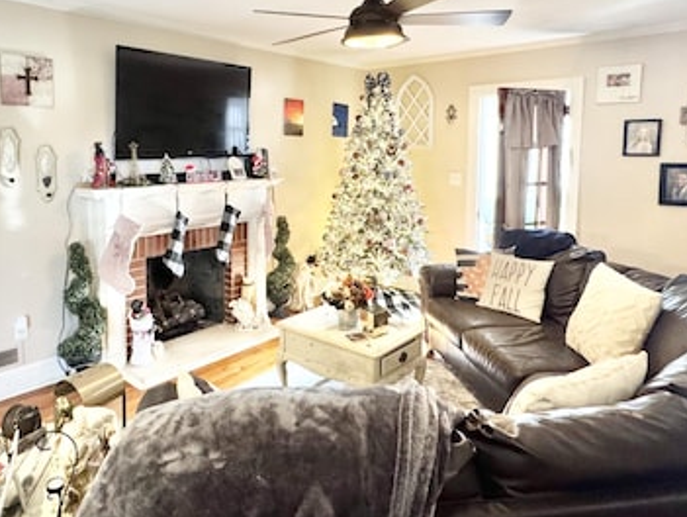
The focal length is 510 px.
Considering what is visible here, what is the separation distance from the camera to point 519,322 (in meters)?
3.31

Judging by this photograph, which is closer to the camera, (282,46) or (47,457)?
(47,457)

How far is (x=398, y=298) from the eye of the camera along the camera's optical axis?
12.0 feet

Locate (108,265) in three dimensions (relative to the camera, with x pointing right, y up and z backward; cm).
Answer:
(-151, -4, -309)

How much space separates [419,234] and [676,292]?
1.49 m

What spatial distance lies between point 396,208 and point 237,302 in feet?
5.05

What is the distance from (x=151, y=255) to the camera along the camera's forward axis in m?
3.46

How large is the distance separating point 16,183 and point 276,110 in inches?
90.9

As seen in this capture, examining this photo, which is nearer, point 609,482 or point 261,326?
point 609,482

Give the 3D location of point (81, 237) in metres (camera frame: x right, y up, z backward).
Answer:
(-1.74, 0.14, -3.16)

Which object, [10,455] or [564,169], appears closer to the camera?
[10,455]

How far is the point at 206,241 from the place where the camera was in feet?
12.8

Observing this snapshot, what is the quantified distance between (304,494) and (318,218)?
13.8ft

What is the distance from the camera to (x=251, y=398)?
1175 mm

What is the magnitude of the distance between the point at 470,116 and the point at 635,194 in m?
1.46

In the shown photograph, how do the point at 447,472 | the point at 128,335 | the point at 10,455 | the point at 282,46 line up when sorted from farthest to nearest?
the point at 282,46 > the point at 128,335 > the point at 10,455 > the point at 447,472

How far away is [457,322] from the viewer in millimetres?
3346

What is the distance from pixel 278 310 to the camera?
4.65m

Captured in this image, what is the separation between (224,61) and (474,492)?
139 inches

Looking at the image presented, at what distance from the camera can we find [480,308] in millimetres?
3511

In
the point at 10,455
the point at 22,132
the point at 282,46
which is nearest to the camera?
the point at 10,455

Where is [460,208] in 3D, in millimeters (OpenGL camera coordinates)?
(1074, 513, -5030)

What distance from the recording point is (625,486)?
4.30 ft
